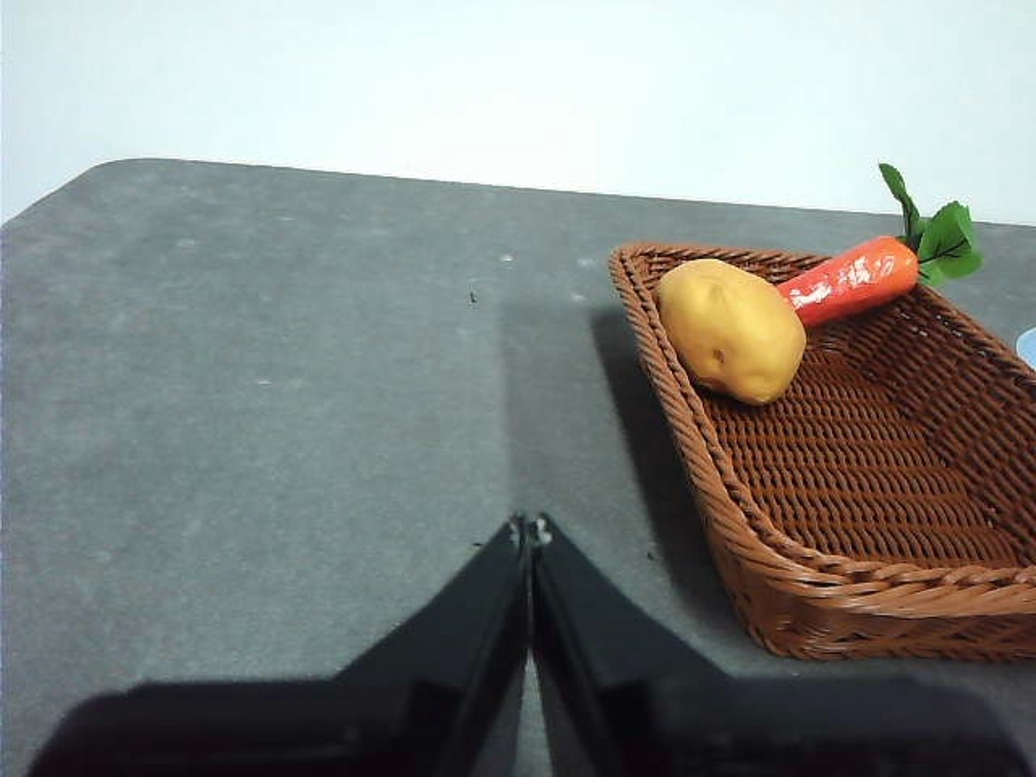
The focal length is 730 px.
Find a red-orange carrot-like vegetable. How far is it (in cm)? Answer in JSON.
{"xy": [876, 271], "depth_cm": 43.2}
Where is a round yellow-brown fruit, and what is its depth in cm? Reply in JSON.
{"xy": [735, 332], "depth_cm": 37.4}
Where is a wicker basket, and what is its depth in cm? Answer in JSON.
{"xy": [868, 501], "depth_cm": 34.6}
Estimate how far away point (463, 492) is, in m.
0.333
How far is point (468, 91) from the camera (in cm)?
68.5
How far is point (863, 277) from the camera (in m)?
0.433
